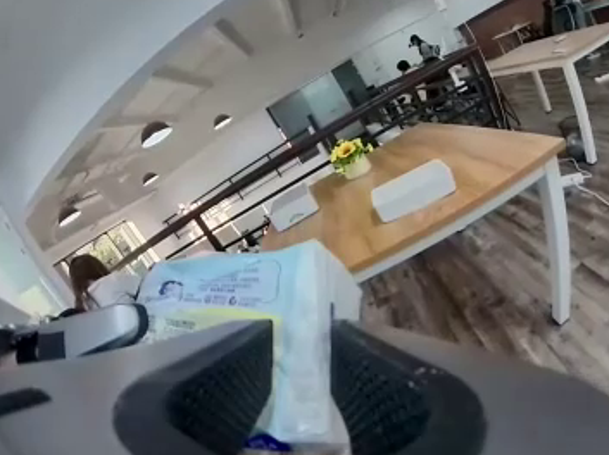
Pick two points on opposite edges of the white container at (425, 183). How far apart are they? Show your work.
Actual size ≈ 21.3 cm
Opposite edges: (375, 209), (449, 173)
Apparent size = √((449 − 375)² + (209 − 173)²) = 82 px
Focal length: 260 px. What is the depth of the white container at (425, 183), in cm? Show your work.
Depth = focal length × actual size / apparent size = 260 × 21.3 / 82 = 67.5 cm
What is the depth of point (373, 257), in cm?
59.2
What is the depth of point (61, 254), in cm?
452.3
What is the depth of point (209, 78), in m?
5.97
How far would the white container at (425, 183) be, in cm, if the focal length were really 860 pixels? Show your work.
Depth = focal length × actual size / apparent size = 860 × 21.3 / 82 = 223.4 cm
